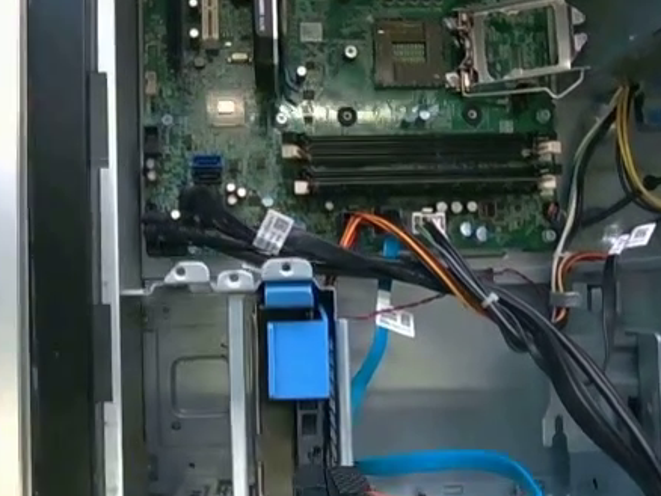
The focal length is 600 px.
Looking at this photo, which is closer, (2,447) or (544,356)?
(544,356)

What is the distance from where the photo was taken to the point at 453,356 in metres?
0.373

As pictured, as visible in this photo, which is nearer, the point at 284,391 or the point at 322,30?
the point at 284,391

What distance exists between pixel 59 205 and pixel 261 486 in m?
0.116

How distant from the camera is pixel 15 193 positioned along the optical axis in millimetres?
349

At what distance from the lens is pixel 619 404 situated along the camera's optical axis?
263 millimetres

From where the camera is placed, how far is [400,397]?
367 mm

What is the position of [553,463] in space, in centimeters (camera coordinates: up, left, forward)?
(-13.2, -13.6, 37.0)

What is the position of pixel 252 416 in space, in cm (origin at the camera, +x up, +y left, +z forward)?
(-6.0, 2.8, 20.9)

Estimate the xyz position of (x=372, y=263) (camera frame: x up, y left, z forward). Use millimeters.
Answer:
(-7, -19, 289)

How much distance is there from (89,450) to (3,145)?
246mm

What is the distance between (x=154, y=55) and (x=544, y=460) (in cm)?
33.9

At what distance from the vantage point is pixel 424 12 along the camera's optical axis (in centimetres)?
36.6

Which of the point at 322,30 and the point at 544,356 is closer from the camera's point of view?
the point at 544,356

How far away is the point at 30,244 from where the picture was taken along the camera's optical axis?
0.181m

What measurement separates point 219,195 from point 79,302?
16.4cm

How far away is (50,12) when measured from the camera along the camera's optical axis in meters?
0.187

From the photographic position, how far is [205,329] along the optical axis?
0.351 metres

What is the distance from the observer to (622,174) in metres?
0.347

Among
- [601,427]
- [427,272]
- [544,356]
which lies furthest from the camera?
[427,272]

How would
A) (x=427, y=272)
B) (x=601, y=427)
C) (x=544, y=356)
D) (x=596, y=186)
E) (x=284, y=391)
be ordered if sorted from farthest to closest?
(x=596, y=186) → (x=427, y=272) → (x=544, y=356) → (x=601, y=427) → (x=284, y=391)

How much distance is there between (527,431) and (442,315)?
88mm

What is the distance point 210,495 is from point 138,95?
229 mm
